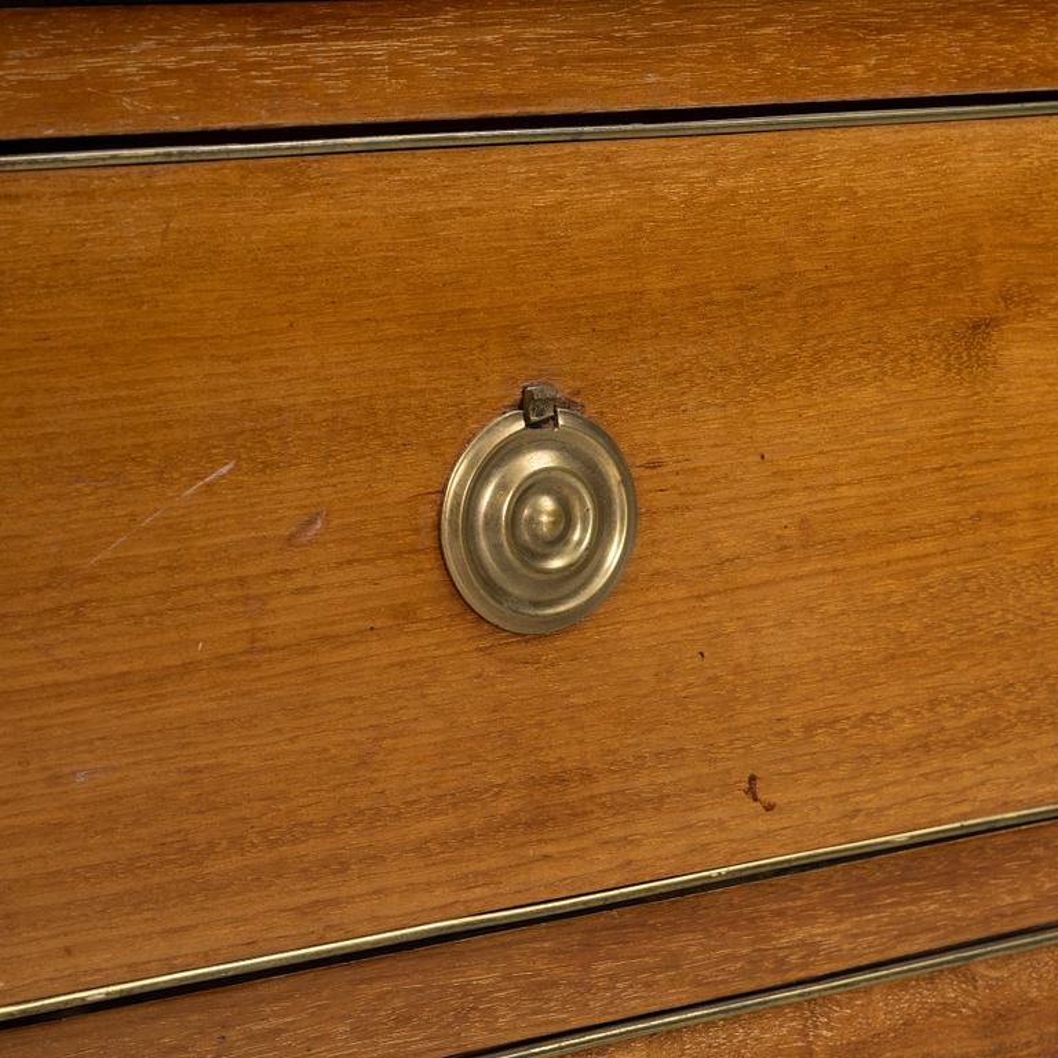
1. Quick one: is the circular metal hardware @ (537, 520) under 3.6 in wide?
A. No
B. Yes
B. Yes
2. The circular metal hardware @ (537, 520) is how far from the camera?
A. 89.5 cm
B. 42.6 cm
B. 42.6 cm
